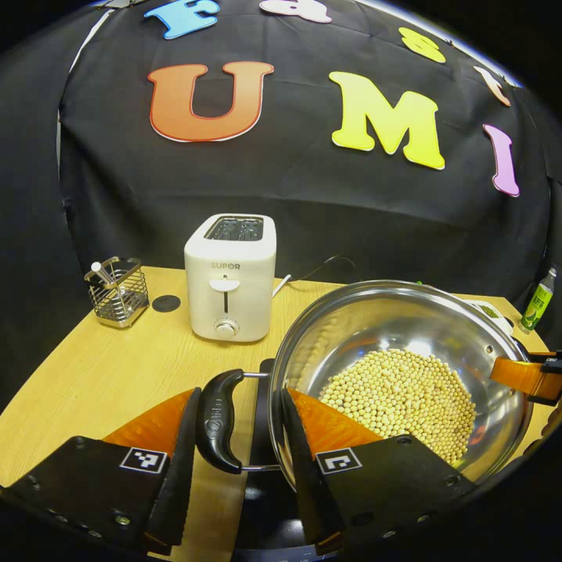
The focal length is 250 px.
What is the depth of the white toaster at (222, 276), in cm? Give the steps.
True span ≈ 10.7 cm
Edge pixels: (186, 274), (273, 279)
Span in the image = √((273 − 186)² + (279 − 274)²) = 87 px
Depth = focal length × true span / span in the image = 250 × 10.7 / 87 = 30.7 cm
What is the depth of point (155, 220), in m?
0.551
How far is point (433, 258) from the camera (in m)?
0.566
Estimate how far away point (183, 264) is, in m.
0.604
